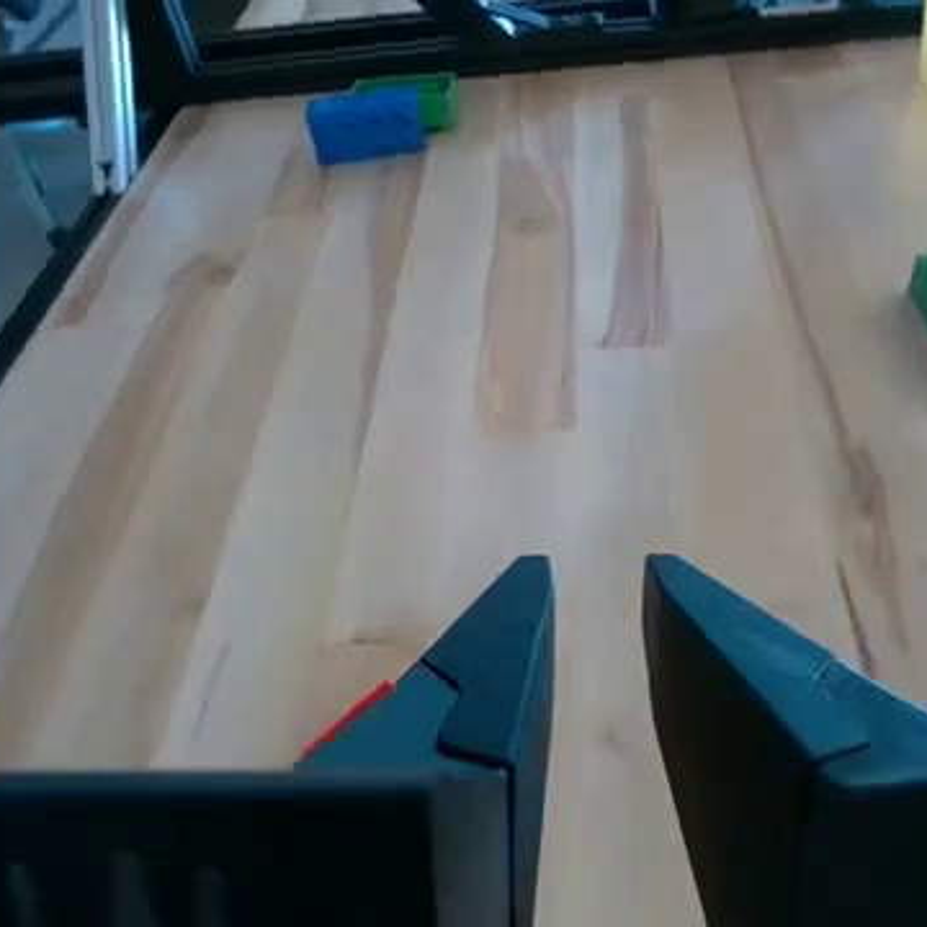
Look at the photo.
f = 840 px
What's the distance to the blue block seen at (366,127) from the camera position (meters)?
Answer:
0.492 m.
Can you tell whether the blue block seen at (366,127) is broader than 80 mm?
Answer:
No.
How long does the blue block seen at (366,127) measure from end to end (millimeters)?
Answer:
64 mm.
